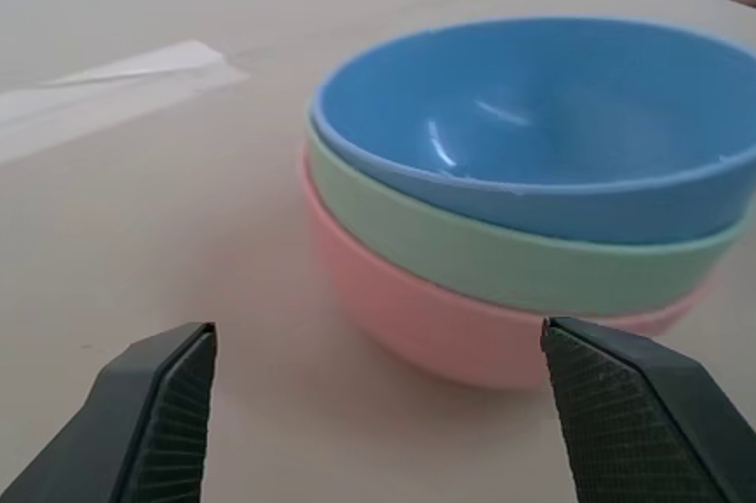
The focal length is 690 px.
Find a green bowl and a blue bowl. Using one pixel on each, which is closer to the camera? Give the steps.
Green bowl: pixel (495, 263), depth ~ 16.9 cm
Blue bowl: pixel (506, 114), depth ~ 26.8 cm
Compare the depths: 16.9 < 26.8
Closer to the camera: green bowl
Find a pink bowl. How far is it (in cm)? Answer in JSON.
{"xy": [471, 342], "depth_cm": 18.5}
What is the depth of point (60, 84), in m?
0.361
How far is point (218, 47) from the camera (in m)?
0.419
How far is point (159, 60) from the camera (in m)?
0.397
